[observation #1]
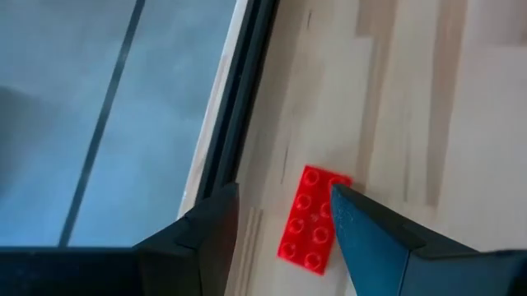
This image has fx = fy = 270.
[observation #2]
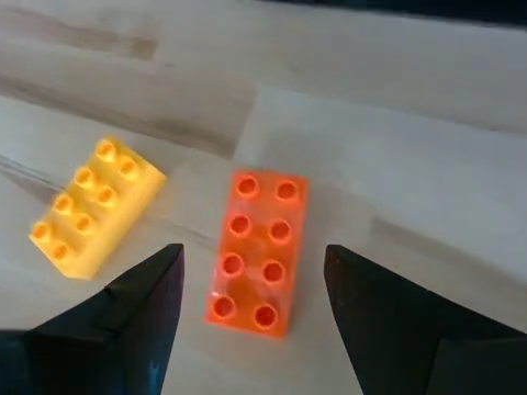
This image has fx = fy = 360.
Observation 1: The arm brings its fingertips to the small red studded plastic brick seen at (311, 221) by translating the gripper 1.9 cm right, 4.4 cm down and 4.6 cm forward.
